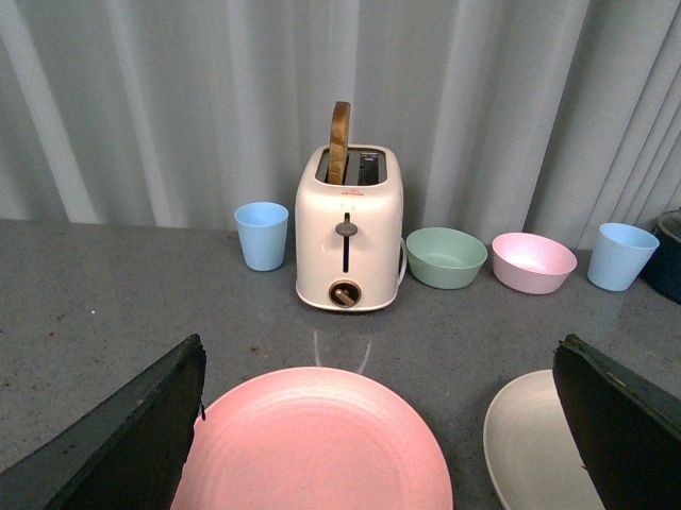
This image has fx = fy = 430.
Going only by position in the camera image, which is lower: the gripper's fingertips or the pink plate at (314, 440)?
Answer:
The pink plate at (314, 440).
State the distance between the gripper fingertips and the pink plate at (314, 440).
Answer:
Approximately 329 millimeters.
